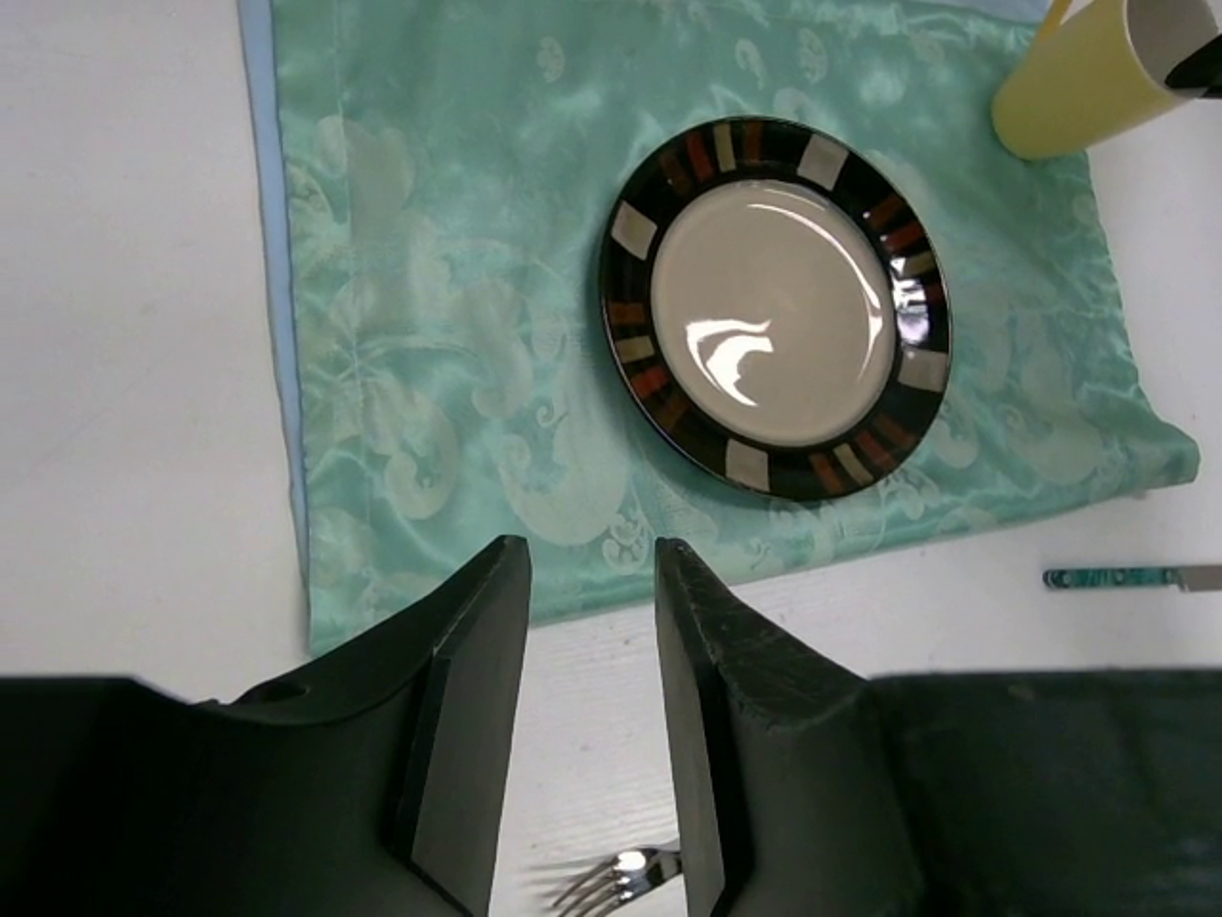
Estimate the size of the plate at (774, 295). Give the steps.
Actual span ≈ 21.9 cm
Opposite edges: (775, 121), (775, 495)
Apparent span = 495 − 121 = 374 px
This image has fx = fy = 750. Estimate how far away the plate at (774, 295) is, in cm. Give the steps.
Distance = focal length × actual span / apparent span = 750 × 21.9 / 374 = 43.9 cm
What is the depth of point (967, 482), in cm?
45.5
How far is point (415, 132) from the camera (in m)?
0.385
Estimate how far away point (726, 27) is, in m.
0.447
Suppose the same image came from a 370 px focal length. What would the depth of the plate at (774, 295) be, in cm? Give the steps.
Distance = focal length × actual span / apparent span = 370 × 21.9 / 374 = 21.7 cm
